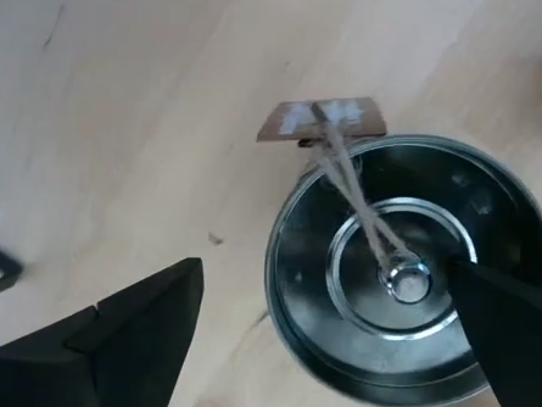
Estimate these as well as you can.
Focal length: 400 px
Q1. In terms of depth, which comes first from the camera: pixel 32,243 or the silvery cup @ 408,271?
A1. the silvery cup @ 408,271

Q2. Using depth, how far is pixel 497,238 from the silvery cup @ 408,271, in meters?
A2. approximately 0.032m

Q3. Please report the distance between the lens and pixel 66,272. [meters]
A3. approximately 0.214m

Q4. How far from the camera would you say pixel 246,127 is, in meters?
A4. approximately 0.188m

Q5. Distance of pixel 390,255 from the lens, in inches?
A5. approximately 4.5in

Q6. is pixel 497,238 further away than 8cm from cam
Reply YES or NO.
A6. YES

